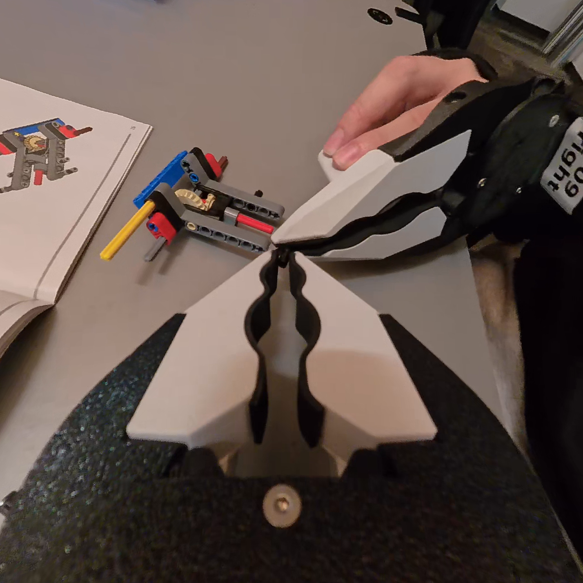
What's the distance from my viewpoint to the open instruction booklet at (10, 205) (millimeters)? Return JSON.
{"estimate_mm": 159}
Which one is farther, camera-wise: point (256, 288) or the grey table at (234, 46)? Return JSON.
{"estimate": "grey table at (234, 46)"}
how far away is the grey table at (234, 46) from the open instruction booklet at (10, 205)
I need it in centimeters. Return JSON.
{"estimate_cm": 23.5}
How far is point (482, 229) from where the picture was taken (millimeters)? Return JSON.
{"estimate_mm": 307}
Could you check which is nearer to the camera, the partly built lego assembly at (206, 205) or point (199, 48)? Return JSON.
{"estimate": "partly built lego assembly at (206, 205)"}
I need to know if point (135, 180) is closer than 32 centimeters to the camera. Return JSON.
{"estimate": true}
